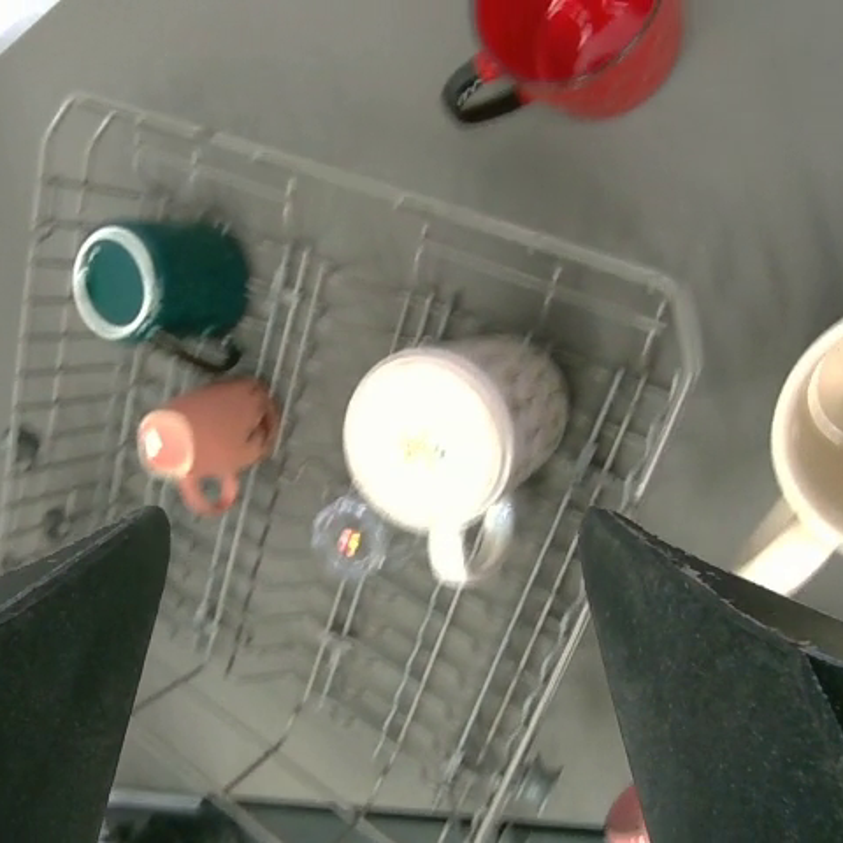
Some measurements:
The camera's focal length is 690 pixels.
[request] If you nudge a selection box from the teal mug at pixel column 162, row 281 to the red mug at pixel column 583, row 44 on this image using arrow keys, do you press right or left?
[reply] right
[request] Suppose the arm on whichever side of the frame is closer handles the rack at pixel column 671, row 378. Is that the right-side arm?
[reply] yes
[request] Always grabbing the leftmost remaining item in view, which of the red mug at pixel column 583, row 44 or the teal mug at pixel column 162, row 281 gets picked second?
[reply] the red mug
